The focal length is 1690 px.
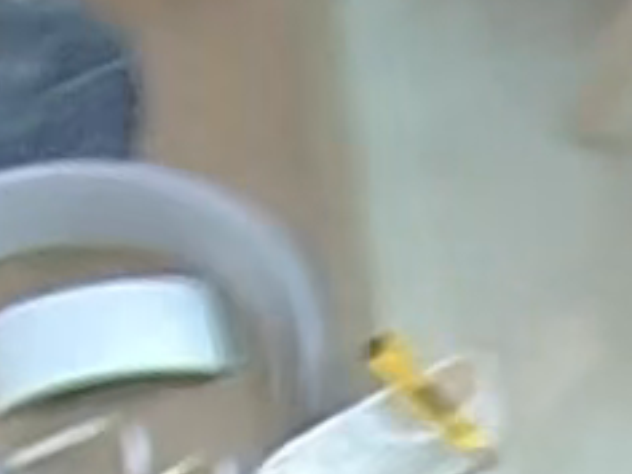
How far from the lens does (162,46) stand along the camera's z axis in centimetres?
186.3

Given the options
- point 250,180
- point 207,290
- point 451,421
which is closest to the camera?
point 451,421

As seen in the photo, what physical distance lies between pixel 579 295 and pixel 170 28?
532mm

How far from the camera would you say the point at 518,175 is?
1.784 meters

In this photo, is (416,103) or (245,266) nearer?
(245,266)

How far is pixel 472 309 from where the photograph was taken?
175.5 centimetres

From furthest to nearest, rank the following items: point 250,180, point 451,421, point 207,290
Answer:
1. point 250,180
2. point 207,290
3. point 451,421

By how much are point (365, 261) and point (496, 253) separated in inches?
5.36

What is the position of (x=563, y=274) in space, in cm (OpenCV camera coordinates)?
(25.5, 3.9, 176.9)

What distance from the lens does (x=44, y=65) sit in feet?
5.997

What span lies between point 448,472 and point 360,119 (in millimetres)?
498

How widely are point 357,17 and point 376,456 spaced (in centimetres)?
62.7

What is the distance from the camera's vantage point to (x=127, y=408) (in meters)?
1.548

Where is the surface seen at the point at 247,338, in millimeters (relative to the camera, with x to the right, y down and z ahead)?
(-65, 97, 1608)

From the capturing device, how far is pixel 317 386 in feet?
5.121

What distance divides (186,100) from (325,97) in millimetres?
153

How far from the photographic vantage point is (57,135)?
6.021ft

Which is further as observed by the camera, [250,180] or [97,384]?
[250,180]

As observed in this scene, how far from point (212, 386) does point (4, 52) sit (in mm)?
485

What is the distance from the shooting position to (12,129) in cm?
182.3

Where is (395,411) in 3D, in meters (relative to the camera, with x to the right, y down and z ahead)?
(0.069, 0.153, 1.486)

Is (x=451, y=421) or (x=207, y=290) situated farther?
(x=207, y=290)

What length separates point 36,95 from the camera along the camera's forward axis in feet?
5.992
